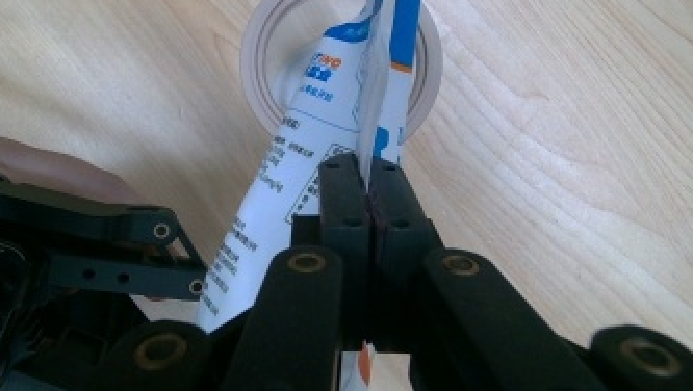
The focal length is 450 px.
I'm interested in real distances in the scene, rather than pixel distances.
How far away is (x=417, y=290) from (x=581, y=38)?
0.850 feet

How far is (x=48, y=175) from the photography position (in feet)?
0.519

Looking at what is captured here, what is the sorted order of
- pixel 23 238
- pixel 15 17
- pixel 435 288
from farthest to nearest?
pixel 15 17 → pixel 23 238 → pixel 435 288

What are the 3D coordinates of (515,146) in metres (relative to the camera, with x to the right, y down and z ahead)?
(0.100, -0.029, 0.275)

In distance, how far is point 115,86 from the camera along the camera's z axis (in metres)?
0.260

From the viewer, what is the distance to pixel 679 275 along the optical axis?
284 mm

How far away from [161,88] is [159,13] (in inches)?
1.77

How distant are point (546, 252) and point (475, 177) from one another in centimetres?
6.2

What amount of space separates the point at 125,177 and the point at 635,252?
1.013 ft

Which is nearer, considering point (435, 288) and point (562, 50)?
point (435, 288)

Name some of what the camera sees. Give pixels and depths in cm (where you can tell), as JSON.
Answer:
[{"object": "bench", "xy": [608, 136], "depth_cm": 27.8}, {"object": "white-and-blue pouch", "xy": [338, 115]}, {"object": "clear jar", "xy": [259, 61]}]

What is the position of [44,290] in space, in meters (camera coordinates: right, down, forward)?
(-0.091, 0.029, 0.132)

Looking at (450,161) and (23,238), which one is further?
(450,161)

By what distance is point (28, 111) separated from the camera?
257 millimetres

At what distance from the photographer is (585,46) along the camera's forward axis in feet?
0.901

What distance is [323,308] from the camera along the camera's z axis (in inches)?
2.49

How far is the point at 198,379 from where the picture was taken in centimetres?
5.2

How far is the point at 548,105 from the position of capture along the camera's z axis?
275 mm
